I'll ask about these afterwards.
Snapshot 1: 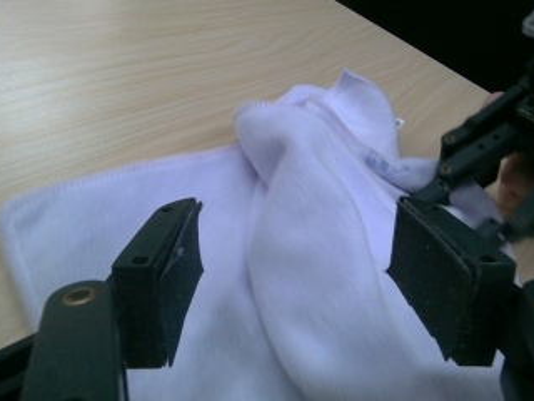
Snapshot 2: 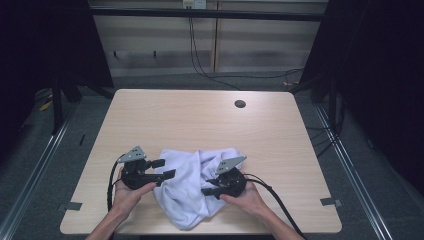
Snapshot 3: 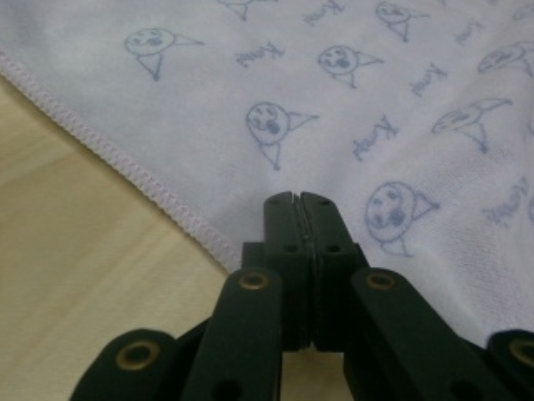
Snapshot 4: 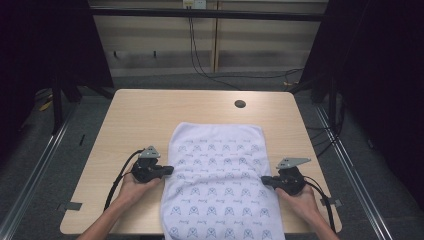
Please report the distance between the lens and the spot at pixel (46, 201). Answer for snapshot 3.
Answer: Somewhere near 11.4 cm.
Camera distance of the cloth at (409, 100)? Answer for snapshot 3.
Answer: The cloth at (409, 100) sits about 16.4 cm away.
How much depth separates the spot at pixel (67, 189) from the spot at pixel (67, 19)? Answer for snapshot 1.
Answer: My estimate is 11.4 cm.
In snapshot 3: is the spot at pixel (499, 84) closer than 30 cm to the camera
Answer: yep
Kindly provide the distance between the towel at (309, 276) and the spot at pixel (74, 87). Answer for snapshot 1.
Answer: approx 20.6 cm
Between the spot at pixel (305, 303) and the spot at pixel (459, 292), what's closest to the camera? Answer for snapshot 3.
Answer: Closer: the spot at pixel (305, 303)
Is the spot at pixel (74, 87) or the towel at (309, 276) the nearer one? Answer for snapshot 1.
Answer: The towel at (309, 276) is closer.
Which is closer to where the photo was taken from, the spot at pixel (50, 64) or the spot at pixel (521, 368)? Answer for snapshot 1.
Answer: The spot at pixel (521, 368), it seems.
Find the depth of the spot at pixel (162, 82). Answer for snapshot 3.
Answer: It's 12.7 cm away.
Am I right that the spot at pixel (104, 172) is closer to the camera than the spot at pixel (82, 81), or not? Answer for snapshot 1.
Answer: yep
